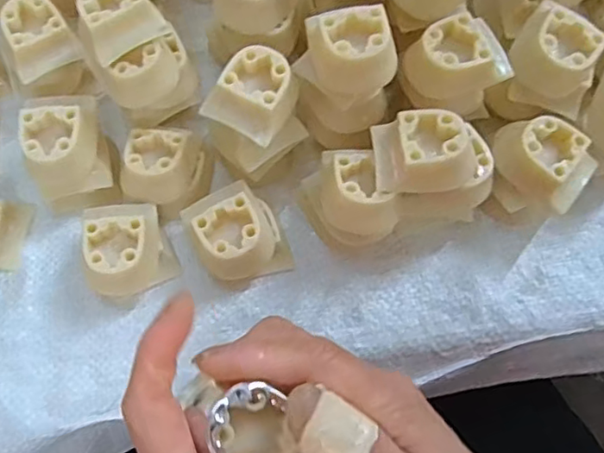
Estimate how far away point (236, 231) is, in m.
0.291
